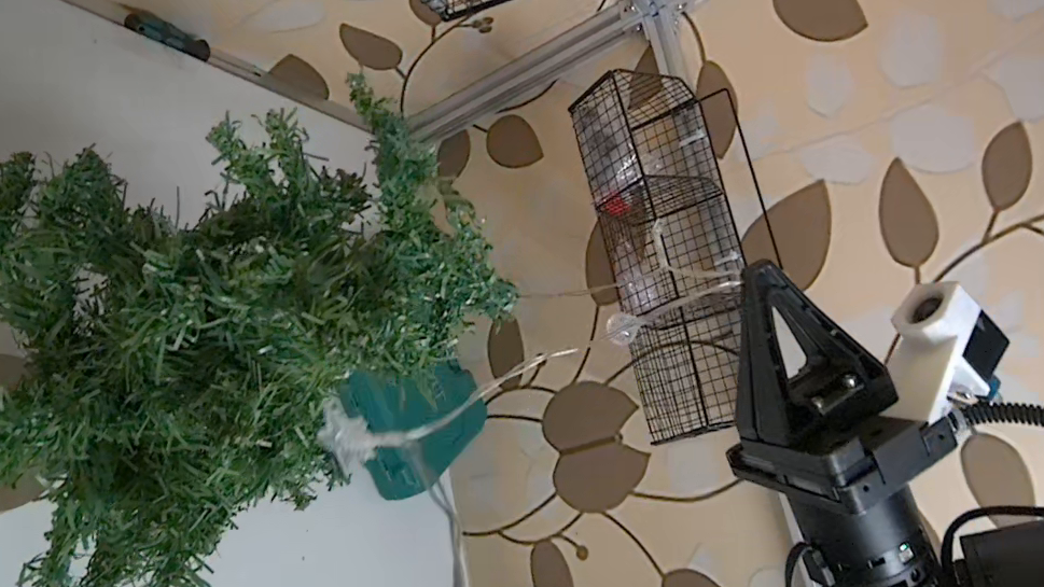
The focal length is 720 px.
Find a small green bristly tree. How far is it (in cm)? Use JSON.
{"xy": [193, 336], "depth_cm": 33.3}
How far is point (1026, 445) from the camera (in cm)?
69.7
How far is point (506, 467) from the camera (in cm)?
96.0
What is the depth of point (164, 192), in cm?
67.2
